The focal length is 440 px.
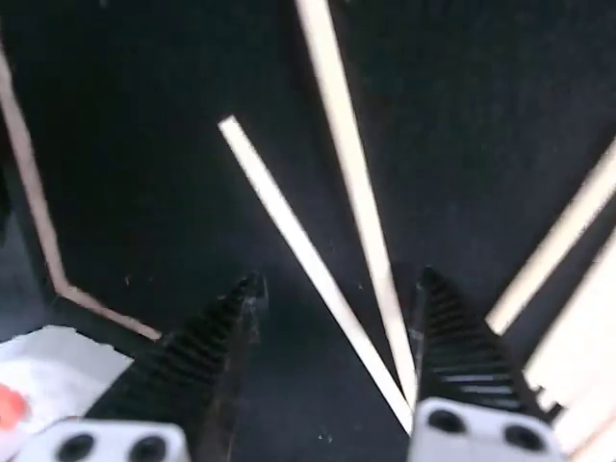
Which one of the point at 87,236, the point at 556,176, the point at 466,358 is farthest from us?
the point at 87,236

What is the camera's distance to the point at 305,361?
0.162m

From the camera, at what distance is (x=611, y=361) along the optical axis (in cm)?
14.7

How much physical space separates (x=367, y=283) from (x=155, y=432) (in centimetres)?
8.2

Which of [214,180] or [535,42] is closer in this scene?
[535,42]

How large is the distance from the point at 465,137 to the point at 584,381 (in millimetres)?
105

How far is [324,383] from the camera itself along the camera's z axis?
0.168m

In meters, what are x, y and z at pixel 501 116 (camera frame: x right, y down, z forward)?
(0.049, -0.026, 0.108)

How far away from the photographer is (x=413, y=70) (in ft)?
0.340

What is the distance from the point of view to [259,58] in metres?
0.105

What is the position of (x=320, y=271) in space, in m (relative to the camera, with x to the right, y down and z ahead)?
(0.006, 0.015, 0.138)

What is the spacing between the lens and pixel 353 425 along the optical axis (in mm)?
178

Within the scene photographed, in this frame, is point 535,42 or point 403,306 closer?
point 535,42

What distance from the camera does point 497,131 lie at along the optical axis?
11.0 cm

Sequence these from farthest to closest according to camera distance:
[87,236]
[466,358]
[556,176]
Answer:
[87,236] → [556,176] → [466,358]

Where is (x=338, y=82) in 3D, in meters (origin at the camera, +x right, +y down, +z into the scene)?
(0.009, -0.035, 0.107)

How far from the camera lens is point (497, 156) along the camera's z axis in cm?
11.3

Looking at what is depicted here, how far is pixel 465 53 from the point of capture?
101 mm

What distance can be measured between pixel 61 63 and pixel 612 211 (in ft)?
0.491

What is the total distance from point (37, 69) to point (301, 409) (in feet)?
0.483

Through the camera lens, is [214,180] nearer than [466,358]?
No

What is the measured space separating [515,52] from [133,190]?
0.348ft

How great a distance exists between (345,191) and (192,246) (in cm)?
5.2
